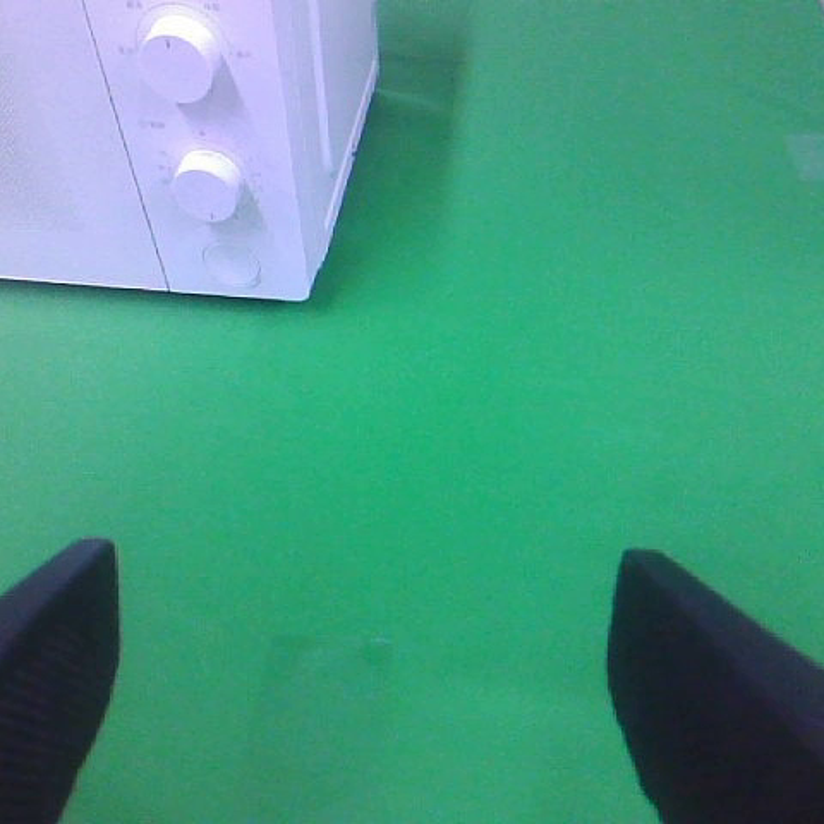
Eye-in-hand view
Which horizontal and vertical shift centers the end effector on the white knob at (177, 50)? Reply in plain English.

Move 8.2 cm to the left and 7.2 cm up to align with the white knob at (177, 50).

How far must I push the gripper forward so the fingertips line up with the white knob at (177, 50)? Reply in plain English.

Roughly 32.3 cm.

